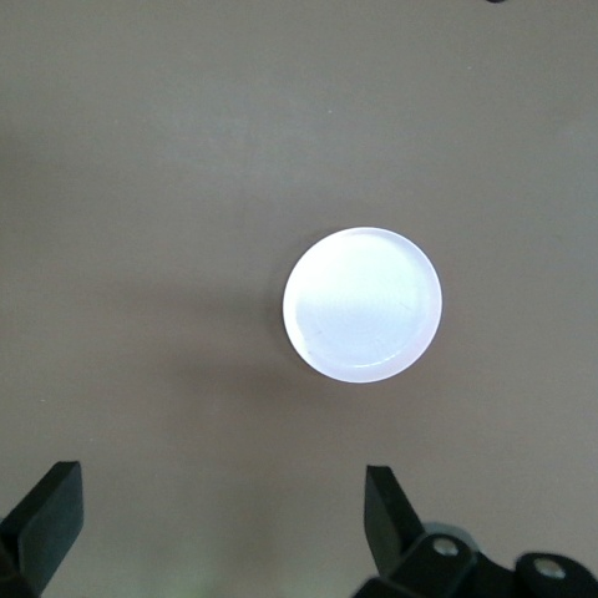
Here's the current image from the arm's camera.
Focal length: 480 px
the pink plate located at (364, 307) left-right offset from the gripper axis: 14 cm to the right
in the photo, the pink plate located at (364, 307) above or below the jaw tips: above
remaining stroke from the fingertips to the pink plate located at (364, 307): 41 cm
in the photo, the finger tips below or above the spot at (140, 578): above
